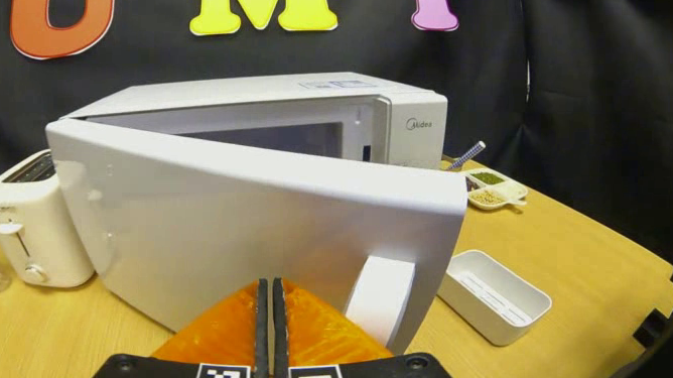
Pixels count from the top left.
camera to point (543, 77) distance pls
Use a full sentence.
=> Judging by eye, point (543, 77) is 84.1 centimetres from the camera.
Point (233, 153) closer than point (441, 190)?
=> no
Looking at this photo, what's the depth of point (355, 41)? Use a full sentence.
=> The image puts point (355, 41) at a depth of 68.0 centimetres.
